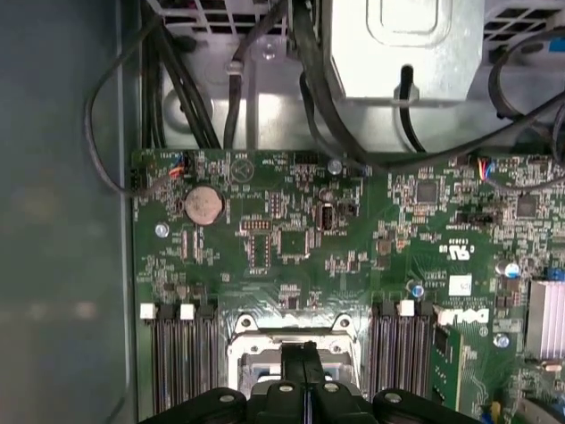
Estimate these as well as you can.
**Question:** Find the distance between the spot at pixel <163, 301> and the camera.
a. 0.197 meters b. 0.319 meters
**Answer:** a

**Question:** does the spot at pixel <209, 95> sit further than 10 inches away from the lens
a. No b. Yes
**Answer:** a

